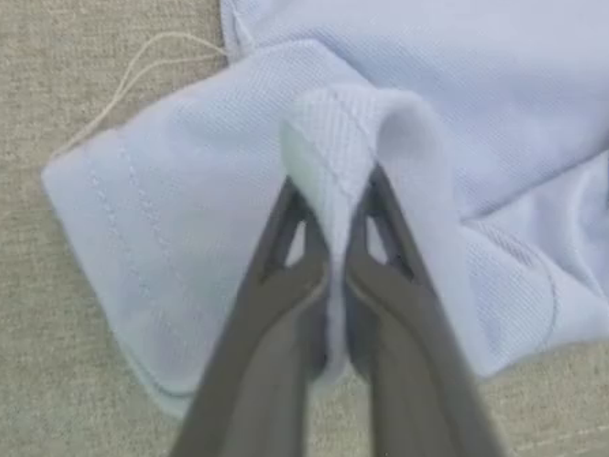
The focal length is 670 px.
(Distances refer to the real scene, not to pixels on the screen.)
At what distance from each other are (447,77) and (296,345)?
12.4 centimetres

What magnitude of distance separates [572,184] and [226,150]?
96mm

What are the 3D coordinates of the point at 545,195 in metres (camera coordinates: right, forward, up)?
(0.067, 0.183, 0.009)

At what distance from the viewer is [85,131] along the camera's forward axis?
0.534 ft

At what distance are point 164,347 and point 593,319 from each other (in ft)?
0.36

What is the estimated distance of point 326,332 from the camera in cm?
8.3

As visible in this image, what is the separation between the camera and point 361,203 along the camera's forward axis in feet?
0.29

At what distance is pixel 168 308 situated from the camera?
0.519 feet

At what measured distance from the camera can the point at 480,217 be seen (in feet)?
0.59

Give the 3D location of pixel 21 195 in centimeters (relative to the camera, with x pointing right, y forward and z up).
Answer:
(-6.9, 16.2, 0.8)

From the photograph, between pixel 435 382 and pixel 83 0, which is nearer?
pixel 435 382

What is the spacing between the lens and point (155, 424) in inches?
6.85

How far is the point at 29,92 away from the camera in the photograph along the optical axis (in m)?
0.16

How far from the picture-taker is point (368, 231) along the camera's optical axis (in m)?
0.09

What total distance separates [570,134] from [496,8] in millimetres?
42

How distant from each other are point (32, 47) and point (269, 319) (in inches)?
4.73

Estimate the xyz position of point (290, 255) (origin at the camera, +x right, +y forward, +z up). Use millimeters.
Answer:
(-2, 90, -3)

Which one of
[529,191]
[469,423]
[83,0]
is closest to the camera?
[469,423]

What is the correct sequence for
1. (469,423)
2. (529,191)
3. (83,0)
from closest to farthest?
(469,423)
(83,0)
(529,191)

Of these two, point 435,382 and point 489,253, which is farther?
point 489,253

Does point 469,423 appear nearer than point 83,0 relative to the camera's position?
Yes

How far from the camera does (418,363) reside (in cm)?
7.1
